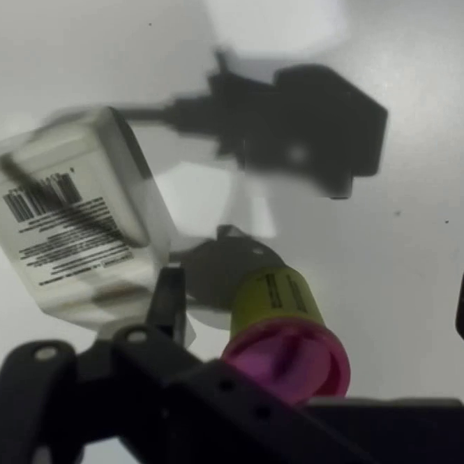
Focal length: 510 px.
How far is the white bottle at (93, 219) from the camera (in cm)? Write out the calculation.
True size ≈ 6.7 cm
Edge pixels: (8, 258), (158, 190)
Size in pixels = √((158 − 8)² + (258 − 190)²) = 165 px
Depth = focal length × true size ÷ size in pixels = 510 × 6.7 ÷ 165 = 20.7 cm
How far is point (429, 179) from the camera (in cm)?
22.4
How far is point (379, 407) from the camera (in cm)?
9.6
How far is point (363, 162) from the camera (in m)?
0.221
